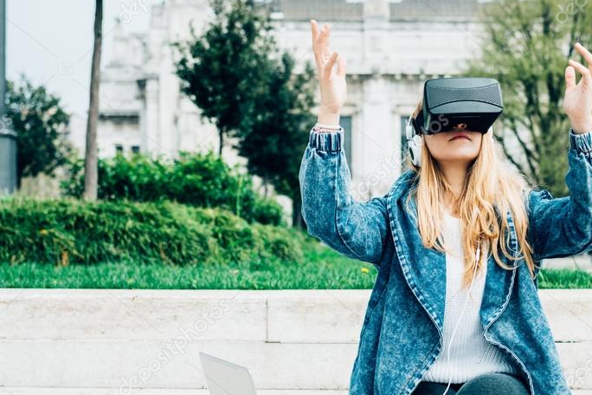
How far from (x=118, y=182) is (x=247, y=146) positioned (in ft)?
32.9

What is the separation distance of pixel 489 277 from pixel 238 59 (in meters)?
14.6

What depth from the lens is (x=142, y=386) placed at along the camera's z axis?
158 inches

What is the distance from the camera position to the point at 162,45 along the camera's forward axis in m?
39.9

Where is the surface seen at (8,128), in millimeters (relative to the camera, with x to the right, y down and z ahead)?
(-2978, -712, 7839)

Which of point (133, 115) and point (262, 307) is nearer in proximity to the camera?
point (262, 307)

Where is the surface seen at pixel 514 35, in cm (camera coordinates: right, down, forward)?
(684, -509, 2260)

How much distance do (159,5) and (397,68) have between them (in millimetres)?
13091

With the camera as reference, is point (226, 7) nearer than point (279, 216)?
No

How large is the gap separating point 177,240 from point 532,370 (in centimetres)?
505

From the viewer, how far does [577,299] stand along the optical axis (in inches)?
151

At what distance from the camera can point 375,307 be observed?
8.32ft

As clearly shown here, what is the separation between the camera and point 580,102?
216 cm

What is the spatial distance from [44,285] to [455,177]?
3.02 meters

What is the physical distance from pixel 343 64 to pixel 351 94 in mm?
39210

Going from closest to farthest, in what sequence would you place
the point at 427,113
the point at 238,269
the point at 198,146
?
the point at 427,113 < the point at 238,269 < the point at 198,146

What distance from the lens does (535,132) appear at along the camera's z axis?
78.8ft

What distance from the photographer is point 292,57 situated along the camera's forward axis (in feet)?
73.1

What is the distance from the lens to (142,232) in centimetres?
690

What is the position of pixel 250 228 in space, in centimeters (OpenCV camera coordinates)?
(-51, 35, 828)

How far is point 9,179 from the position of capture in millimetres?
8164

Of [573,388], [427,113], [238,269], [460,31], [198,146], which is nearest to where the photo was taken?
[427,113]

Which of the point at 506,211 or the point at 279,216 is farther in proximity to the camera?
the point at 279,216
